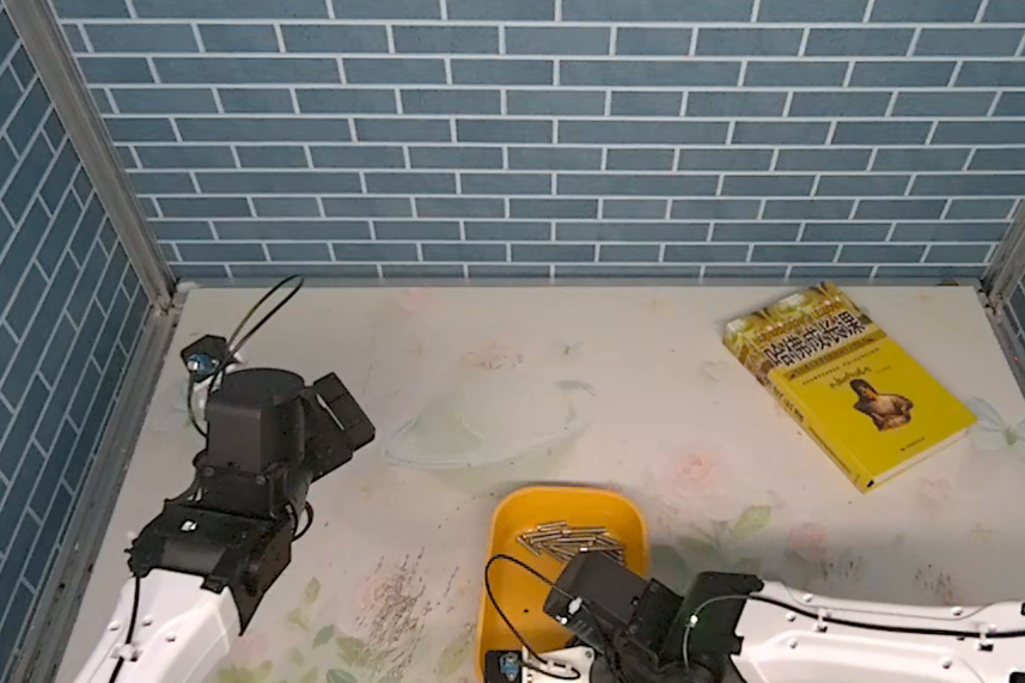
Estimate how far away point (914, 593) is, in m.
0.95
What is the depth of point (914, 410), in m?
1.06
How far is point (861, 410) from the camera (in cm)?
106.4
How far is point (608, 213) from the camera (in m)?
1.18
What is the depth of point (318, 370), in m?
1.14
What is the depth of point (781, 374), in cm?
109.0
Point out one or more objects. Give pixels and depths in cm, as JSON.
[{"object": "yellow paperback book", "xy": [880, 415], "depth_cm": 105.4}]
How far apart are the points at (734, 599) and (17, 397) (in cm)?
77.9
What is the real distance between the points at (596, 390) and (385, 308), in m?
0.32
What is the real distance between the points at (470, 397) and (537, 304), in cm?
17.9
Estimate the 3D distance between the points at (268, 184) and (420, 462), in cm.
41.6
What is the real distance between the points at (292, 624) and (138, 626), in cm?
43.8
